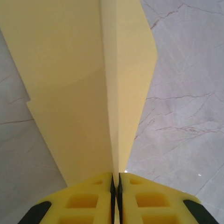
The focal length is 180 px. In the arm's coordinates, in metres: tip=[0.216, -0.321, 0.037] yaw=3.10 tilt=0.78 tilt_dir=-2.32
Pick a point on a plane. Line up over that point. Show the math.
Plane: pixel (85, 79)
Spot straight below the gripper: (99, 174)
Error right in the image ≈ -0.009 m
Error up in the image ≈ 0.057 m
Image right, in the arm's axes = (cos(yaw), sin(yaw)) = (cos(3.10), sin(3.10)) = (-0.999, 0.042)
Image up, in the arm's axes = (-sin(yaw), cos(yaw)) = (-0.042, -0.999)
Move = error right × image right + error up × image up = -0.009 × (-0.999, 0.042) + 0.057 × (-0.042, -0.999) = (0.007, -0.057) m
Target = tip + move = (0.216, -0.321) + (0.007, -0.057) = (0.223, -0.378) m
Distance to move = √(0.007² + (-0.057)²) = 0.057 m
Lined up to begin with (within 0.02 m)? 0.057 ≥ 0.02, so no
